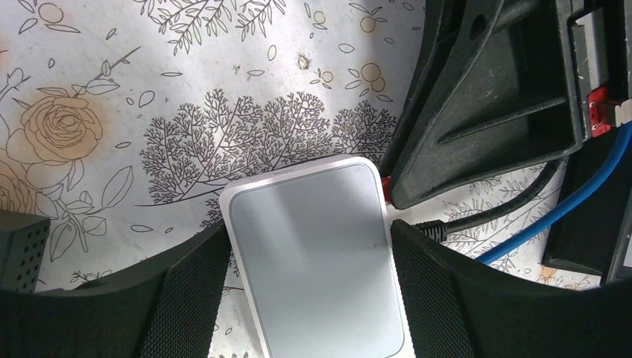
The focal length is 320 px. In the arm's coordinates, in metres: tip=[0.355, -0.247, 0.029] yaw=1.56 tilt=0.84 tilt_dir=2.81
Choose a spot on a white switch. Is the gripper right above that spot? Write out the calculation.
White switch: at (313, 254)
Where the gripper would land: (312, 222)
Gap right in the image ≈ -0.002 m
Gap up in the image ≈ -0.012 m
Image right, in the arm's axes = (cos(yaw), sin(yaw)) = (cos(1.56), sin(1.56)) = (0.011, 1.000)
Image up, in the arm's axes = (-sin(yaw), cos(yaw)) = (-1.000, 0.011)
Move = gap right · image right + gap up · image up = -0.002 · (0.011, 1.000) + (-0.012) · (-1.000, 0.011) = (0.012, -0.002) m
New position = tip + move = (0.355, -0.247) + (0.012, -0.002) = (0.367, -0.249) m
Distance to move = √(0.012² + (-0.002)²) = 0.012 m
Lined up (within 0.02 m)? 0.012 < 0.02, so yes
